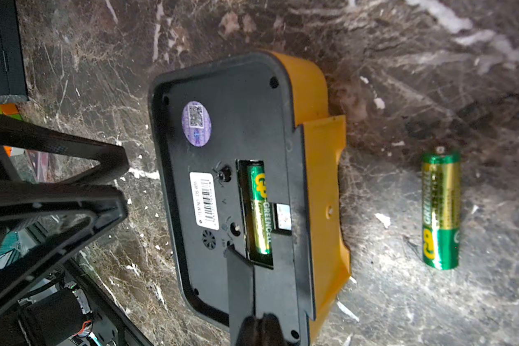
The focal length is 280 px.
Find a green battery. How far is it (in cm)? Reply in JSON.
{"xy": [439, 161], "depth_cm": 11.2}
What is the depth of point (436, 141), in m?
0.122
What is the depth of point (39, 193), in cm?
11.0
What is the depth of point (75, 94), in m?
0.305
